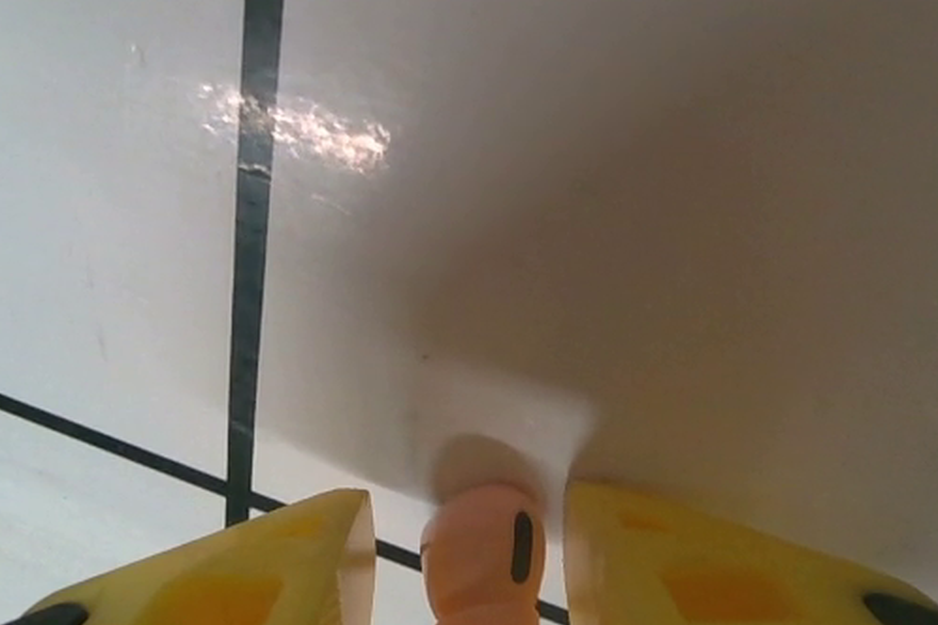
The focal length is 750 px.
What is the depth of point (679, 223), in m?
0.069
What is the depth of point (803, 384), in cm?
7.5
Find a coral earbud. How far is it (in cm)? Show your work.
Position in the image: (485, 543)
Endpoints: (426, 587), (539, 587)
Apparent span = 539 - 426 = 113 px
Physical span ~ 1.4 cm
Depth = focal length * physical span / apparent span = 750 * 1.4 / 113 = 9.3 cm
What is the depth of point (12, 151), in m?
0.088
